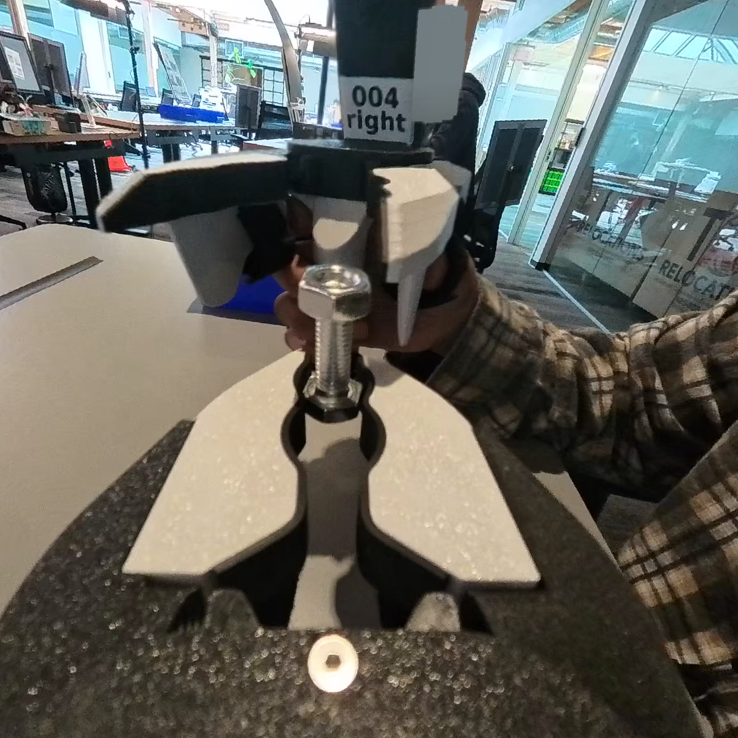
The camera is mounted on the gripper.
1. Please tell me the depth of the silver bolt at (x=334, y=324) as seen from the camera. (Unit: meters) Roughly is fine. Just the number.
0.10
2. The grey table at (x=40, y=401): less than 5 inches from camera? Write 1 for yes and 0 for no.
0
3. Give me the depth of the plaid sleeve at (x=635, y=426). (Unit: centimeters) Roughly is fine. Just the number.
32
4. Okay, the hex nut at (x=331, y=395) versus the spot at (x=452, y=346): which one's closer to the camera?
hex nut at (x=331, y=395)
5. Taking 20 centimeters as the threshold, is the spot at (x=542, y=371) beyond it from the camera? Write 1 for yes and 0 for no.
1
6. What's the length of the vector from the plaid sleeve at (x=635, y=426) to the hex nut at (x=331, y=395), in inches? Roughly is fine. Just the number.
12
